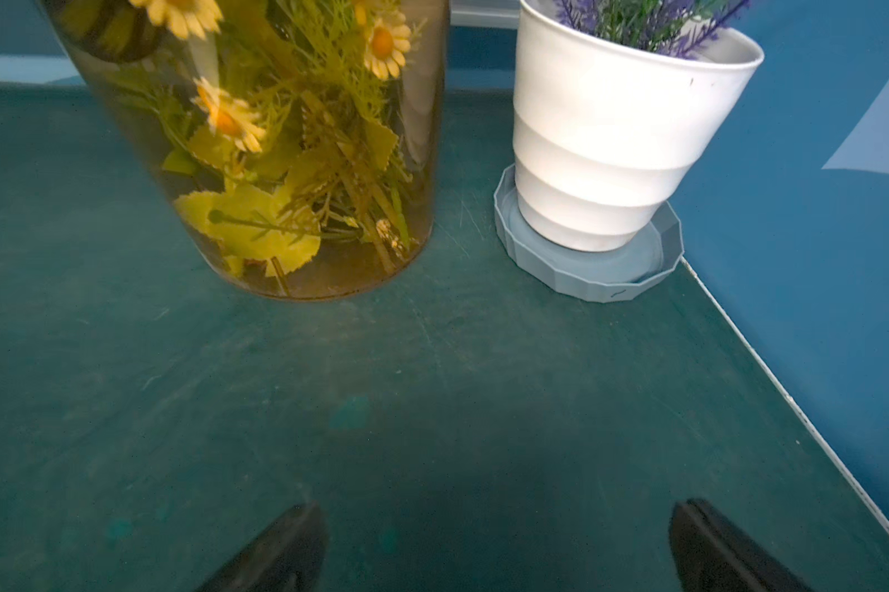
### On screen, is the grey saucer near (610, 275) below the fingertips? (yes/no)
no

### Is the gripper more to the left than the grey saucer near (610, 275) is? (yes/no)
yes

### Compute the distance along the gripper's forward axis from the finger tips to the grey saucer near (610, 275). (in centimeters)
18.8

